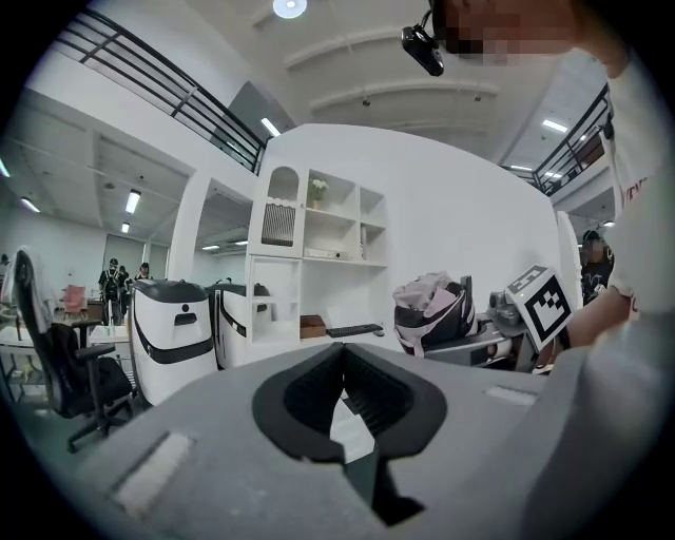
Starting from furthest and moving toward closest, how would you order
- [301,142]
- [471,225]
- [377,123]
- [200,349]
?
[377,123] > [301,142] > [471,225] > [200,349]

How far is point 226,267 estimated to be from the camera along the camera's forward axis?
5.265m

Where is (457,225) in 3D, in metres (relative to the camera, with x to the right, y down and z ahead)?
(0.974, -0.356, 1.119)

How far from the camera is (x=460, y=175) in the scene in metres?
1.214

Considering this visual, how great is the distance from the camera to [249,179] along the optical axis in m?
2.030

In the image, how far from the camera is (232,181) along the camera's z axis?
1778 millimetres

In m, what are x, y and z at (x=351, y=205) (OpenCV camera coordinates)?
(0.097, -0.489, 1.183)

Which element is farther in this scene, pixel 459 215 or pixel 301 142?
pixel 301 142

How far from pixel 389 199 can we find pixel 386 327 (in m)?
1.077

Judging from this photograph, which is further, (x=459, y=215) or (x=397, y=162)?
(x=397, y=162)

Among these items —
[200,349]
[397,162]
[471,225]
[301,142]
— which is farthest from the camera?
[301,142]

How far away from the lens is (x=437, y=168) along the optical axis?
128.7cm

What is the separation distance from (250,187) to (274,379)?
2.716 meters

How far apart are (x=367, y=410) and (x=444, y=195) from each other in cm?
163.3

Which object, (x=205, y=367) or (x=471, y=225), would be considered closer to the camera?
(x=205, y=367)

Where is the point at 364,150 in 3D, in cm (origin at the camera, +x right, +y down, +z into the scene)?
(28.6, -134.3, 155.9)

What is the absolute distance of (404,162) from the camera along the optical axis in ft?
4.539

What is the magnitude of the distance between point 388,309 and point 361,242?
55.6 cm

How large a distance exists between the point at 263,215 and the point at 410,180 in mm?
1309

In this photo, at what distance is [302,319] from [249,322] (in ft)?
1.236

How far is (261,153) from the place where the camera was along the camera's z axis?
7.679 ft

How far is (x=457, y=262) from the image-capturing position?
1058 mm

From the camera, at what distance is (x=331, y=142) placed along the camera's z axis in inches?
68.56
